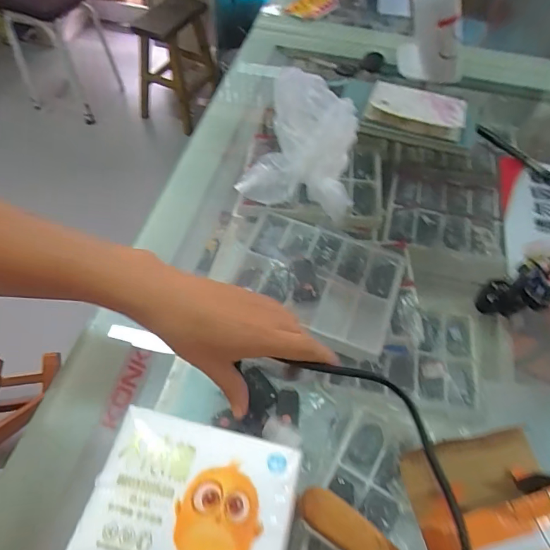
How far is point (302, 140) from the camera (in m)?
0.403
